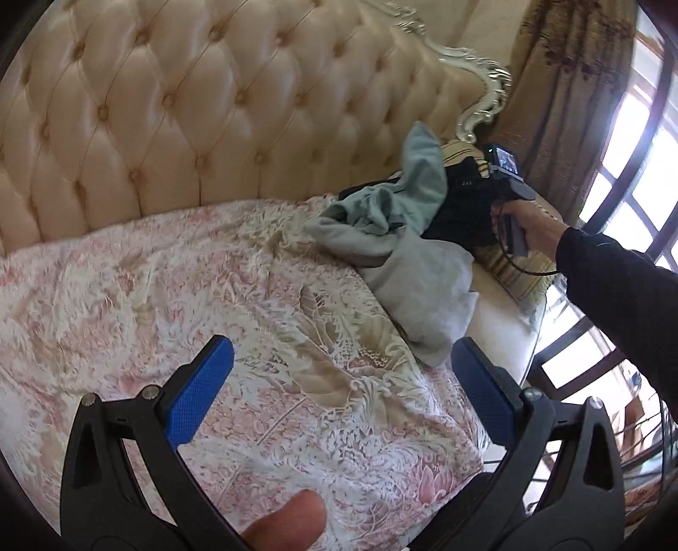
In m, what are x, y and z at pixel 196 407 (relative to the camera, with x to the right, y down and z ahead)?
(-0.053, 0.050, 0.074)

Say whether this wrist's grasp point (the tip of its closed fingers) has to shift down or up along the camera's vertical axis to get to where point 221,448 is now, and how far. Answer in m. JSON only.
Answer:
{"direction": "down", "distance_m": 0.134}

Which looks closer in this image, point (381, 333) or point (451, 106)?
point (381, 333)

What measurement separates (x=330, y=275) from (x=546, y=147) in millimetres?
935

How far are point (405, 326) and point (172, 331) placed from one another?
0.303 m

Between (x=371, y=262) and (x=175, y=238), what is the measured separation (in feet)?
1.075

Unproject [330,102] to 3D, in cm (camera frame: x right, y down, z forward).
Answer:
(-2.7, -38.1, 51.4)

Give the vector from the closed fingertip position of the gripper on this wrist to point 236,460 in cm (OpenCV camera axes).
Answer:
(-9.9, 14.5, 5.0)

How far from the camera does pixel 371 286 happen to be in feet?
1.362

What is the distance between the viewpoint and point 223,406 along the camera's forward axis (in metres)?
0.215

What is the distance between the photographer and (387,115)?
2.061ft

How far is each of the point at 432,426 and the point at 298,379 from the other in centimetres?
16.5

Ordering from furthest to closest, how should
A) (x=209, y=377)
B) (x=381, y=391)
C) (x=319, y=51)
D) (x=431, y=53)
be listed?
(x=431, y=53) > (x=319, y=51) > (x=381, y=391) > (x=209, y=377)

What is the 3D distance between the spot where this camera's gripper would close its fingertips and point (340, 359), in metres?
0.188

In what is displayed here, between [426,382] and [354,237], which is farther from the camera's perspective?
[354,237]

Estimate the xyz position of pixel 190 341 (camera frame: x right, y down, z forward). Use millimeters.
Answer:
(-171, 82, 252)

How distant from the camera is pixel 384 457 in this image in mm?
222

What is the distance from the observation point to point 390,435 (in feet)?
0.794

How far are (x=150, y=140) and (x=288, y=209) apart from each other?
0.331 m

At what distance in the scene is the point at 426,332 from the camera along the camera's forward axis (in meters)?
0.330

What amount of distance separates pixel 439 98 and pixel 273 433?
0.948m

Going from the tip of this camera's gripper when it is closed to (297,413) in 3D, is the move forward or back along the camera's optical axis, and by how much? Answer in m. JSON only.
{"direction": "forward", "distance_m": 0.107}

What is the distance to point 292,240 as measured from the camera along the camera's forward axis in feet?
1.485

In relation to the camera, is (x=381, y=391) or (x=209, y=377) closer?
(x=209, y=377)

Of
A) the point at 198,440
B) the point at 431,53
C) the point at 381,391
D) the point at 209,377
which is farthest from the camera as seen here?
the point at 431,53

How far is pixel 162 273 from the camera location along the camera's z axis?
0.994ft

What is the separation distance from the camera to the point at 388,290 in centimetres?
39.2
